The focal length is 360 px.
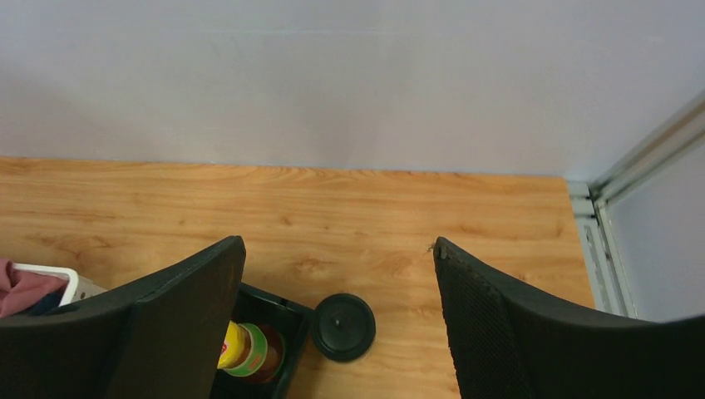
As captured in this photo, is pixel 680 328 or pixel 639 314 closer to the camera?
pixel 680 328

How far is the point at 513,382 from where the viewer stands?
7.3cm

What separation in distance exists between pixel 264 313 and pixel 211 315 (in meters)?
0.323

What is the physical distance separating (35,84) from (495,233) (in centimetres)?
59.5

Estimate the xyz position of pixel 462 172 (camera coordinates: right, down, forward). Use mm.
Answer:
(167, -37, 526)

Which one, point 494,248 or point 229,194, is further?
point 229,194

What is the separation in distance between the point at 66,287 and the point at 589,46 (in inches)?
23.82

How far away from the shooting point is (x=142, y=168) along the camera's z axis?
1.795ft

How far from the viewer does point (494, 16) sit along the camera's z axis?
30.4 cm

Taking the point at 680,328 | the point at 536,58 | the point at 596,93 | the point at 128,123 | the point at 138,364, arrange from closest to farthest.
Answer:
the point at 680,328
the point at 138,364
the point at 536,58
the point at 596,93
the point at 128,123

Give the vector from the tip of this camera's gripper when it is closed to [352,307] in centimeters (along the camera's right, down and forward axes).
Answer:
(0.9, 8.4, 18.8)

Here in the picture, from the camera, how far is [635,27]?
0.304 m

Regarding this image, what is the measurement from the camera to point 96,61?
0.378 metres

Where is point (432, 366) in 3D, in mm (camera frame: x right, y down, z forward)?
(97, 197, 412)

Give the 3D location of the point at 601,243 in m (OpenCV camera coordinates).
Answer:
(0.355, 0.065, 0.499)

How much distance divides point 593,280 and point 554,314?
0.500 m

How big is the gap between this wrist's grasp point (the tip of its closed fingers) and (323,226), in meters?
0.349

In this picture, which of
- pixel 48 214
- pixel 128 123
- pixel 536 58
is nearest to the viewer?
pixel 536 58

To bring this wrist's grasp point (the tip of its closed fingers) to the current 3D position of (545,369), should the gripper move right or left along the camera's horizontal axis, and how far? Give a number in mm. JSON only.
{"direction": "right", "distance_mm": 40}

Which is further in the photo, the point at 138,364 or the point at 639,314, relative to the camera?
the point at 639,314

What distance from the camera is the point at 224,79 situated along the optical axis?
389 millimetres

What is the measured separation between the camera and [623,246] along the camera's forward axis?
50.3 centimetres

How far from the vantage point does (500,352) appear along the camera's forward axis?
0.080 metres

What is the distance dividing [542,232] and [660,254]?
135mm

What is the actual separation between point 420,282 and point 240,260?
1.139 ft

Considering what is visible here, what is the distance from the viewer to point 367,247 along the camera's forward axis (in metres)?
0.481

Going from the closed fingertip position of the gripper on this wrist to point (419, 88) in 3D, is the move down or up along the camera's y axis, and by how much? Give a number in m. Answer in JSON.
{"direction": "up", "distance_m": 0.136}
